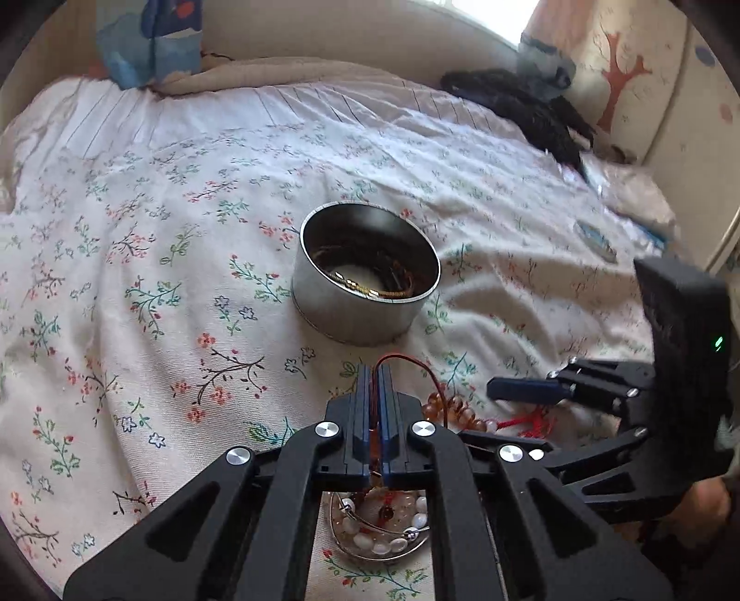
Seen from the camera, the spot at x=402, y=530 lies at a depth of 11.3 centimeters.
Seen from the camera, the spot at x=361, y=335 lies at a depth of 18.4 centimeters.
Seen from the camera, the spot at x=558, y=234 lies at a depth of 33.7 centimeters.
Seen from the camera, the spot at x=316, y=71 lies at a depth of 60.3 centimeters.
